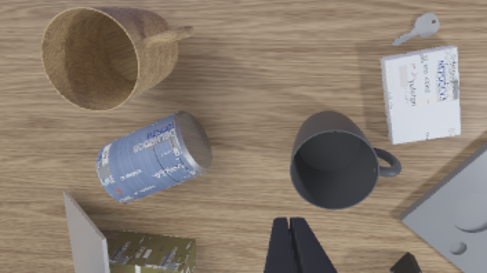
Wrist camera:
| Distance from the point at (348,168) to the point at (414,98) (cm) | 10.3 |
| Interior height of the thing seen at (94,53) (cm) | 10.4 |
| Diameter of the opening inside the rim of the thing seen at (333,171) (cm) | 8.0 |
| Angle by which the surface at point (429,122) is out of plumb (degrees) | 90 |
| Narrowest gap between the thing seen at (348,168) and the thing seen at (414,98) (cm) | 0.9 |
